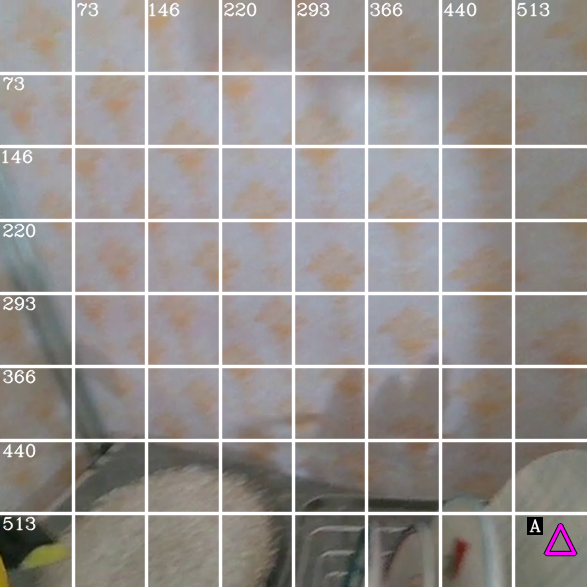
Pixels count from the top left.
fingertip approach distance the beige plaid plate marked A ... 23.0 centimetres
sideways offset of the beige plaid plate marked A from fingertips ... 17.8 centimetres to the right
